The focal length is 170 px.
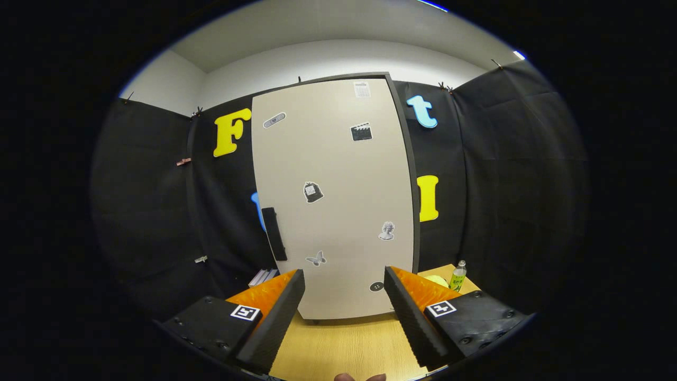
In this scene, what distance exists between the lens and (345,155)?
345 mm

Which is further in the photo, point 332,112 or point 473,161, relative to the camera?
point 473,161

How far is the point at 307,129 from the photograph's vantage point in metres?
0.345

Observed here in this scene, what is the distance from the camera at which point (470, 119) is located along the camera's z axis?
654 mm

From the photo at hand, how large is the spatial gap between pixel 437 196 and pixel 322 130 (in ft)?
2.296

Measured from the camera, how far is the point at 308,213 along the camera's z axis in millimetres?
366

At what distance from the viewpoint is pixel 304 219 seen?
367 millimetres

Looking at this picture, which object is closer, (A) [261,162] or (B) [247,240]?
(A) [261,162]

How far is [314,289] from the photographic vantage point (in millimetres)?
390

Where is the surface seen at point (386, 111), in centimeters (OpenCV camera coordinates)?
(9.4, -21.0, 32.2)

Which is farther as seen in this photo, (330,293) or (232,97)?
(232,97)

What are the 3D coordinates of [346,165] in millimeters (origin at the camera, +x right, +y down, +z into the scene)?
(7, -75, 347)

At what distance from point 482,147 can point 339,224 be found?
836mm

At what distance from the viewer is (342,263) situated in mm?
376

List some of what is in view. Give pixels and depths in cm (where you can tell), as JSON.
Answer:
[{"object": "light wooden table", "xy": [344, 346]}, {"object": "tall beige flat-fronted cabinet door", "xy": [333, 196], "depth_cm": 35.9}]

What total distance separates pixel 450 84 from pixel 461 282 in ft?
4.196

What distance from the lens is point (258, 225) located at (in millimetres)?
850

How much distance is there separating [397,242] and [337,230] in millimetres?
137
